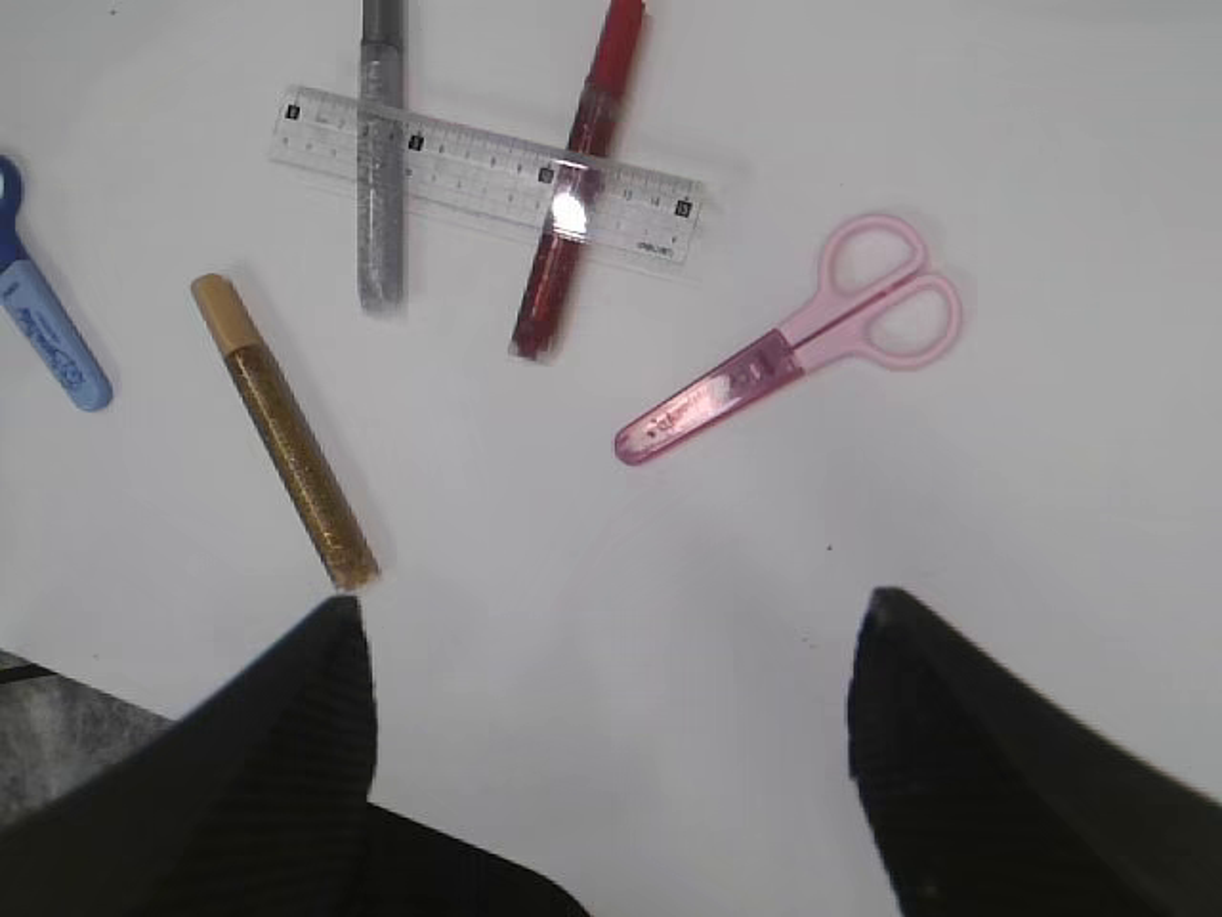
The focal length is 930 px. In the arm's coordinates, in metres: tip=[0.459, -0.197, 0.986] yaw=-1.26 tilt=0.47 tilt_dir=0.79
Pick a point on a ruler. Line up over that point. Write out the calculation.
Ruler: at (464, 170)
Where the gripper would land: (729, 489)
Gap right in the picture ≈ -0.092 m
Gap up in the picture ≈ 0.112 m
Picture right, in the arm's axes = (cos(yaw), sin(yaw)) = (cos(-1.26), sin(-1.26)) = (0.306, -0.952)
Picture up, in the arm's axes = (-sin(yaw), cos(yaw)) = (0.952, 0.306)
Move = gap right × picture right + gap up × picture up = -0.092 × (0.306, -0.952) + 0.112 × (0.952, 0.306) = (0.078, 0.122) m
Target = tip + move = (0.459, -0.197) + (0.078, 0.122) = (0.537, -0.075) m
Distance to move = √(0.078² + 0.122²) = 0.145 m
Lined up already (within 0.02 m)? 0.145 ≥ 0.02, so no
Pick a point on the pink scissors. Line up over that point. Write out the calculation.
Pink scissors: at (829, 329)
Where the gripper would land: (729, 489)
Gap right in the picture ≈ 0.034 m
Gap up in the picture ≈ 0.053 m
Picture right, in the arm's axes = (cos(yaw), sin(yaw)) = (cos(-1.26), sin(-1.26)) = (0.306, -0.952)
Picture up, in the arm's axes = (-sin(yaw), cos(yaw)) = (0.952, 0.306)
Move = gap right × picture right + gap up × picture up = 0.034 × (0.306, -0.952) + 0.053 × (0.952, 0.306) = (0.061, -0.016) m
Target = tip + move = (0.459, -0.197) + (0.061, -0.016) = (0.520, -0.213) m
Distance to move = √(0.061² + (-0.016)²) = 0.063 m
Lined up already (within 0.02 m)? 0.063 ≥ 0.02, so no
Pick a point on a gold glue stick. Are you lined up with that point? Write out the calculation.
Gold glue stick: at (308, 476)
Where the gripper would land: (729, 489)
Gap right in the picture ≈ -0.150 m
Gap up in the picture ≈ 0.003 m
Picture right, in the arm's axes = (cos(yaw), sin(yaw)) = (cos(-1.26), sin(-1.26)) = (0.306, -0.952)
Picture up, in the arm's axes = (-sin(yaw), cos(yaw)) = (0.952, 0.306)
Move = gap right × picture right + gap up × picture up = -0.150 × (0.306, -0.952) + 0.003 × (0.952, 0.306) = (-0.043, 0.144) m
Target = tip + move = (0.459, -0.197) + (-0.043, 0.144) = (0.416, -0.053) m
Distance to move = √((-0.043)² + 0.144²) = 0.150 m
Lined up (within 0.02 m)? 0.150 ≥ 0.02, so no
